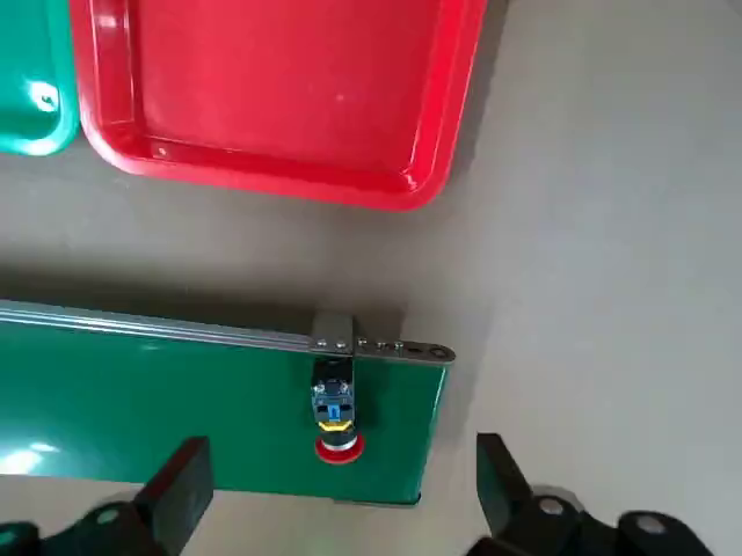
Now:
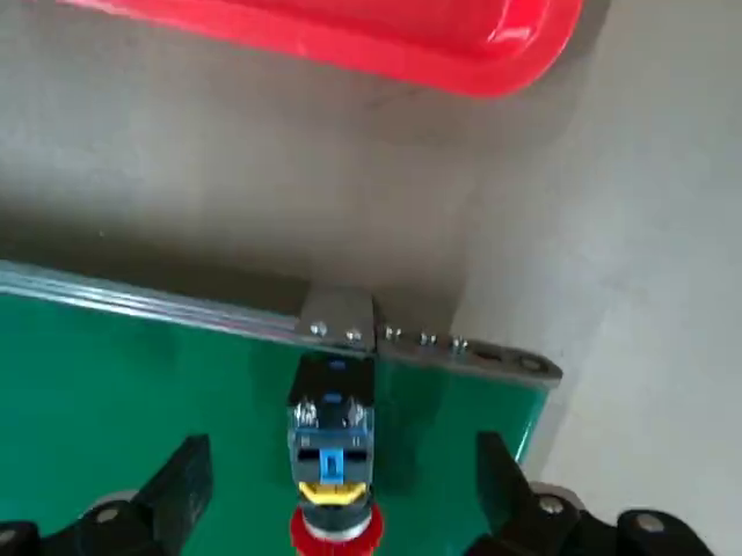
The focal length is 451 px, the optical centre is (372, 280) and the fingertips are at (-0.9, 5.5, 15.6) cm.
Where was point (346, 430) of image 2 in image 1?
[339, 395]
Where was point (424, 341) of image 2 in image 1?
[380, 345]
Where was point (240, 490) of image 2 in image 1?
[285, 431]
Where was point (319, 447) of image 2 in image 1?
[327, 404]
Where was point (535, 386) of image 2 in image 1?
[440, 366]
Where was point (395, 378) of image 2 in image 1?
[364, 367]
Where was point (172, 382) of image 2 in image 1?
[241, 376]
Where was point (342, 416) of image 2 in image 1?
[337, 389]
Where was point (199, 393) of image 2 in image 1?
[258, 381]
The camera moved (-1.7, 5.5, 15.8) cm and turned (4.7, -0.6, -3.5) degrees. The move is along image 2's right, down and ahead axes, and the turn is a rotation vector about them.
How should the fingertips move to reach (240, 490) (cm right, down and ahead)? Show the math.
Match in image 1: (285, 431)
Lens distortion: small
With the camera's turn undone = (285, 431) rotated by (-4.7, 0.6, 3.5) degrees = (277, 467)
Parallax in x = 277 - 240 = 37 px
Pixels from centre = 277 - 372 = -95 px
Depth = (focal length * move right - pixels from centre * move ahead) / parallax = (451 * (-1.7) - (-95) * 15.8) / 37 = (-766.7 - (-1501)) / 37 = 734.3 / 37 = 19.8 cm
Right of the camera ~ -5.9 cm
Down from the camera ~ 9.4 cm
From the fingertips = (right, down, depth) - fingertips = (-5.9, 9.4, 19.8) - (-0.9, 5.5, 15.6) = (-5.0, 3.9, 4.2) cm
Is that point where the fingertips would close? no
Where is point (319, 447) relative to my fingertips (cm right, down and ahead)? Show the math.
Match in image 1: (327, 404)
Lens distortion: small
With the camera's turn undone = (327, 404) rotated by (-4.7, 0.6, 3.5) degrees = (322, 442)
Parallax in y = 442 - 447 = -5 px, too small to triangulate
Estimated depth ~ 15.4 cm
Right of the camera = (x - centre x) * depth / focal length = (319 - 372) * 15.4 / 451 = -1.8 cm
Down from the camera = (y - centre y) * depth / focal length = (447 - 280) * 15.4 / 451 = 5.7 cm
From the fingertips = (right, down, depth) - fingertips = (-1.8, 5.7, 15.4) - (-0.9, 5.5, 15.6) = (-0.9, 0.2, -0.2) cm
Is that point where the fingertips would close? yes
